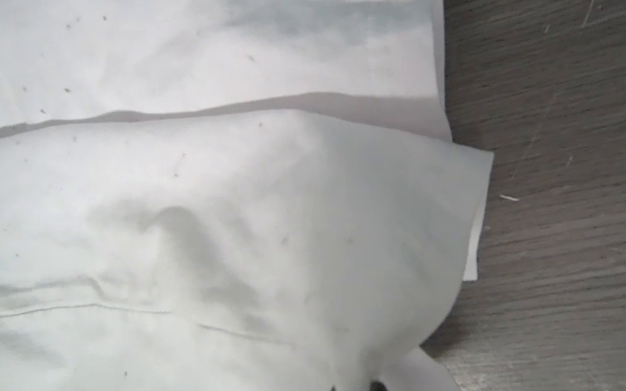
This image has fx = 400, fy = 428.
Do you think the surface at (5, 44) or the surface at (468, 262) is closer to the camera?
Answer:
surface at (468, 262)
The surface at (506, 134) or the surface at (144, 350), which one's closer?
Answer:
surface at (506, 134)
Could you estimate how far the surface at (163, 129) is from the camera? [mm] No need to be exact.
Answer:
180
Measure the surface at (144, 350) to the surface at (478, 104), straight line. [mm] No need to be exact.
Answer:
184
How far off is the surface at (166, 152) from whoever took this picture? [mm] No need to be exact.
Answer:
181
Check whether the distance from the camera to the surface at (478, 104) exceeds 90mm.
Answer:
yes
distance from the surface at (468, 262) to the surface at (5, 44)? [mm] No need to be exact.
Answer:
238
